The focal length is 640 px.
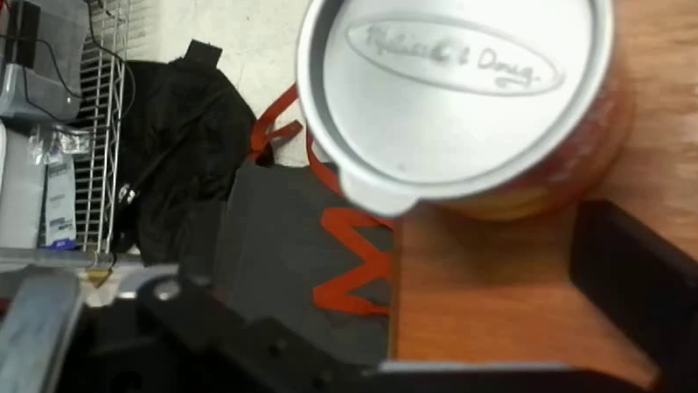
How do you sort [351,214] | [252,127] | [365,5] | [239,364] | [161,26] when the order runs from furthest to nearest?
[161,26] → [252,127] → [351,214] → [365,5] → [239,364]

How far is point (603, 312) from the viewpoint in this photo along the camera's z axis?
0.160 metres

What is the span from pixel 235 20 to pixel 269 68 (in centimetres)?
13.4

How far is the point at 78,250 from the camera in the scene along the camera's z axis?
105.3 cm

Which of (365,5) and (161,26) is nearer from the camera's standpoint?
(365,5)

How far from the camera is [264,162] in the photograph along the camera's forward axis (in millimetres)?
1043

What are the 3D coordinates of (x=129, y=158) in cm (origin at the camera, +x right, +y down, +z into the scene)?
(-40.8, -6.9, 115.6)

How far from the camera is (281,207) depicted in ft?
3.164

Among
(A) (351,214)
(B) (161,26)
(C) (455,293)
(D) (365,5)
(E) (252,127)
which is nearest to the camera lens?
(D) (365,5)

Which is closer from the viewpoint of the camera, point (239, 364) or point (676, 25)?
point (239, 364)

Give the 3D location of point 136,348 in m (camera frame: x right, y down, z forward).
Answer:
(-0.037, 0.026, 0.109)

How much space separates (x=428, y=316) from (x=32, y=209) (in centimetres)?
109.0

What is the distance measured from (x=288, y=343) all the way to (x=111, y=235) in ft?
3.572

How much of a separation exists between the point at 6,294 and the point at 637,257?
122.6 centimetres

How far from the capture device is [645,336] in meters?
0.140

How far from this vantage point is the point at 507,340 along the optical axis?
0.593 ft

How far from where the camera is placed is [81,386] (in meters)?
0.103

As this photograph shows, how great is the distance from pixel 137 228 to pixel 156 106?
0.225 metres

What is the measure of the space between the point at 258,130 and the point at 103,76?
14.22 inches

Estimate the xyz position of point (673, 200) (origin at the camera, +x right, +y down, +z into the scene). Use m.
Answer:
(0.078, 0.000, 0.163)

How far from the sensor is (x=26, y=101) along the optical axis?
3.455 ft

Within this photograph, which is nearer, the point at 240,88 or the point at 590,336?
the point at 590,336

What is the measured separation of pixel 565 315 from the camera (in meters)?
0.174
